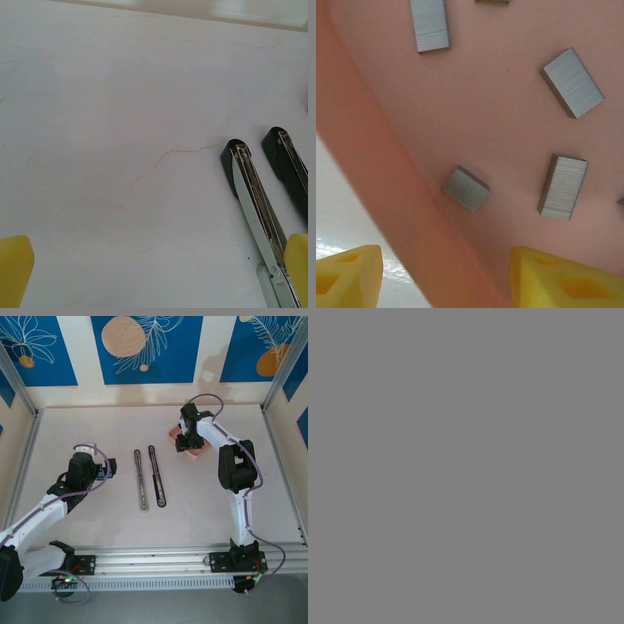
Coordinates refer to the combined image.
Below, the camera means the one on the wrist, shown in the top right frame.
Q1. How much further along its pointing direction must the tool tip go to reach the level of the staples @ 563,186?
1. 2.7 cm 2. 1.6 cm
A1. 1

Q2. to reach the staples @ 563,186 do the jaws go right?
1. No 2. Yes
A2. 2

